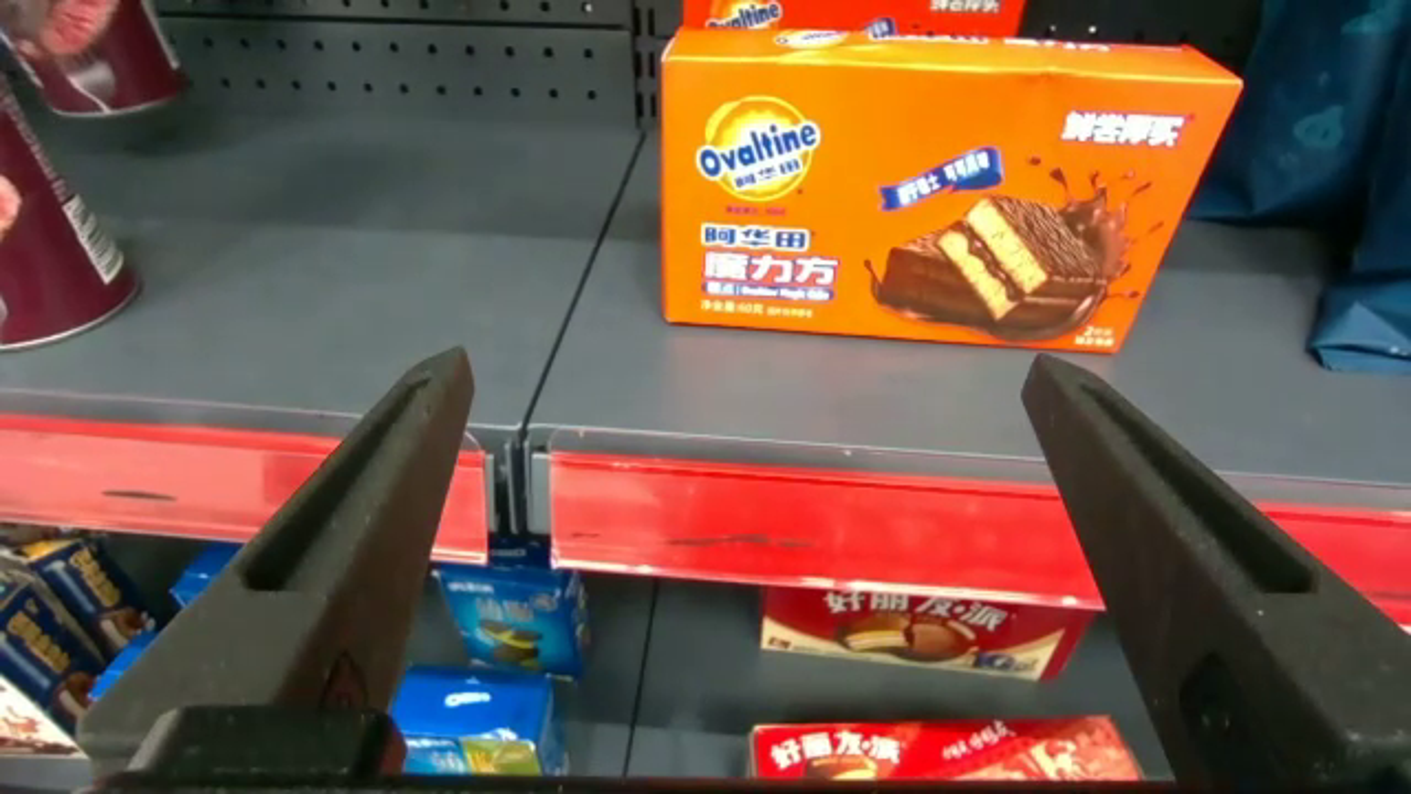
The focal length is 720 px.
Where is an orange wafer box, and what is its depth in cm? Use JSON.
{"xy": [938, 188], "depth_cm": 24.3}
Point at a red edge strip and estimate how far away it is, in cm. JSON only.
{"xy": [838, 530], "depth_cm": 24.0}
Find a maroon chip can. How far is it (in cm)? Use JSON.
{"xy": [45, 221], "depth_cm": 26.5}
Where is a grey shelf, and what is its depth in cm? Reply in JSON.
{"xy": [331, 309], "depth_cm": 29.8}
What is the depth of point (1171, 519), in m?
0.087
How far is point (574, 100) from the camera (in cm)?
45.5
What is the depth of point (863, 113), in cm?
23.1
